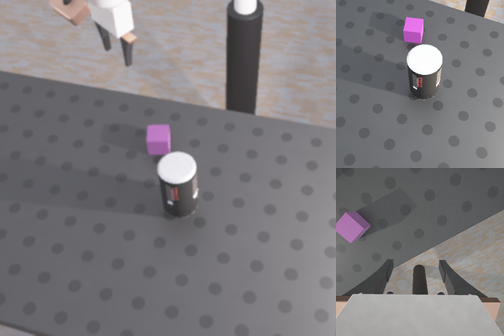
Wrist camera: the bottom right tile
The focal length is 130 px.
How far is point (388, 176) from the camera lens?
25.7cm

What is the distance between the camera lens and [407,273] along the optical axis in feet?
3.32

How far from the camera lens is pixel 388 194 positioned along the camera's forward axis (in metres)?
0.27

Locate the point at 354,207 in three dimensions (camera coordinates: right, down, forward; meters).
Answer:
(-0.140, -0.094, 0.275)

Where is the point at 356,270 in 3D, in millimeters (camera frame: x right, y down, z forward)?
(-161, 46, 325)

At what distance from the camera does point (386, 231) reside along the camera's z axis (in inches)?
11.57

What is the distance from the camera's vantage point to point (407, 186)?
0.867 ft

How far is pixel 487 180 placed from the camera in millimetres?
265

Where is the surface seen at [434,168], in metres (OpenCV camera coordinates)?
(0.028, -0.164, 0.255)

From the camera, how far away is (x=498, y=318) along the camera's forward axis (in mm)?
1195

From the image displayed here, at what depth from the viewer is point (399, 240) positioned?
30.2 centimetres

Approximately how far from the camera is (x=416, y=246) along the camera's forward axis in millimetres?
308
